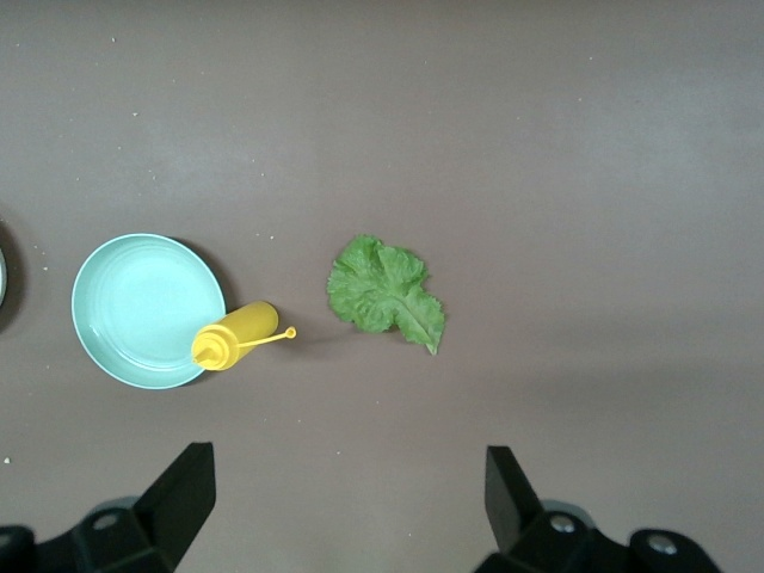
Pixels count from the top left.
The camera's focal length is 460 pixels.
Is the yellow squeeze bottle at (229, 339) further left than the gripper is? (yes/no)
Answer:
yes
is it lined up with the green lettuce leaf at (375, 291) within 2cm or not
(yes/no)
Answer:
yes
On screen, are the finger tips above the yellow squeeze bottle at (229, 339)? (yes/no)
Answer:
no
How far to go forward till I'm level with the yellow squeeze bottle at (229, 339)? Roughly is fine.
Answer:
roughly 28cm
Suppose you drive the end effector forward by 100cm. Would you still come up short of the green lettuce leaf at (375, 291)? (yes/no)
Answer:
no
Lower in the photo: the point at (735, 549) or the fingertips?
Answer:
the point at (735, 549)
